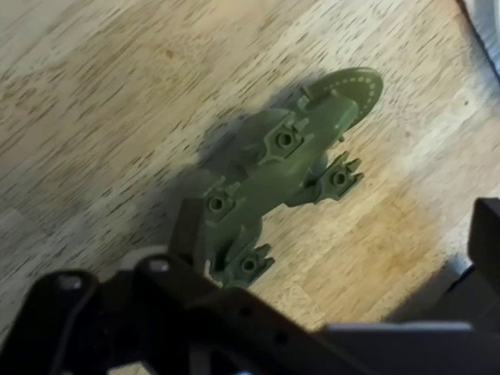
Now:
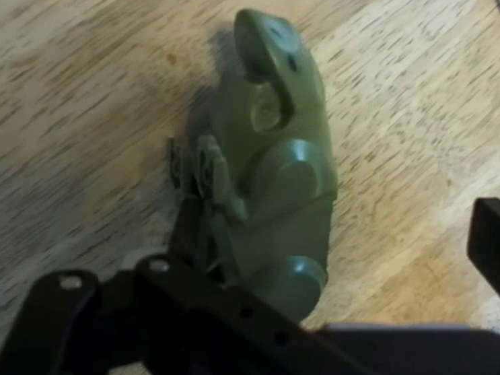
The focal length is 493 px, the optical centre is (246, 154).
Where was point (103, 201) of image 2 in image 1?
[126, 168]
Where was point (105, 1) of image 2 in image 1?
[114, 13]
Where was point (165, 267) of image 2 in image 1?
on the gripper
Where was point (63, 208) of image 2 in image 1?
[96, 176]
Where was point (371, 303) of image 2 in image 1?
[348, 237]
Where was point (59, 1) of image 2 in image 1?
[80, 17]
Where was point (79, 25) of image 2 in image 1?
[96, 34]
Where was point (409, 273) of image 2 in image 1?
[379, 211]
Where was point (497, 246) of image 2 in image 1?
on the gripper
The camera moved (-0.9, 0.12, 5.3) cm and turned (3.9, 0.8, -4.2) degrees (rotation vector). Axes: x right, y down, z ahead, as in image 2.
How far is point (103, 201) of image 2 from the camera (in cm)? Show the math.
In image 1: (126, 168)
Lens distortion: small
Without the rotation = (126, 168) rotated by (-3.9, -0.8, 4.2) degrees = (116, 193)
Shift in x = 116 − 103 = 13 px
Pixels from centre = 116 − 246 = -130 px
Depth = (focal length × move right − pixels from centre × move ahead) / shift = (493 × (-0.9) − (-130) × 5.3) / 13 = (-443.7 − (-689)) / 13 = 245.3 / 13 = 18.9 cm
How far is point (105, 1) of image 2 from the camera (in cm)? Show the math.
In image 1: (114, 13)
Lens distortion: small
Without the rotation = (114, 13) rotated by (-3.9, -0.8, 4.2) degrees = (118, 39)
Shift in y = 39 − 1 = 38 px
Pixels from centre = 39 − 154 = -115 px
Depth = (focal length × move down − pixels from centre × move ahead) / shift = (493 × 0.12 − (-115) × 5.3) / 38 = (59.16 − (-609.5)) / 38 = 668.66 / 38 = 17.6 cm
